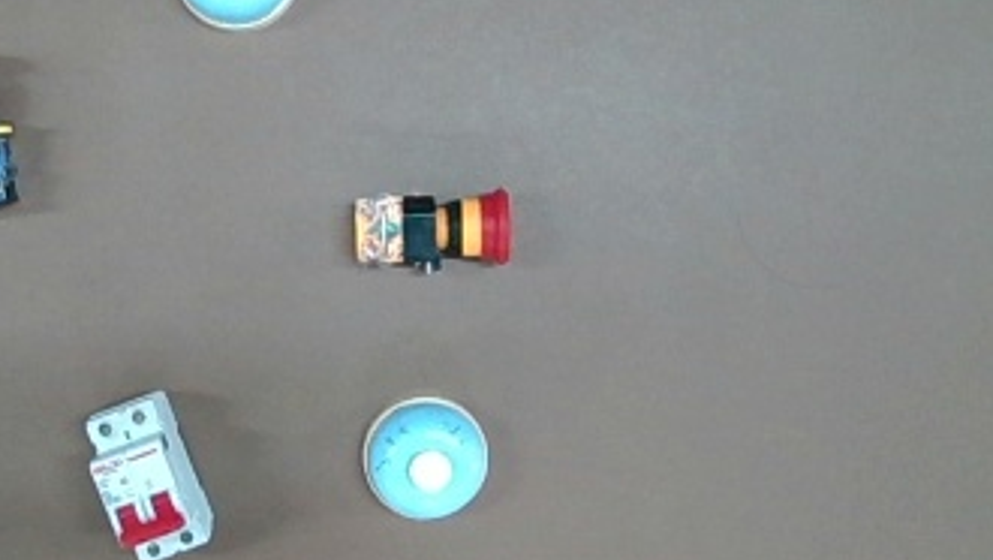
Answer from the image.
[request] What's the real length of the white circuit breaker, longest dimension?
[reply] Best guess, 7.7 centimetres.
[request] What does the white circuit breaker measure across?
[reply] Approximately 4.5 centimetres.
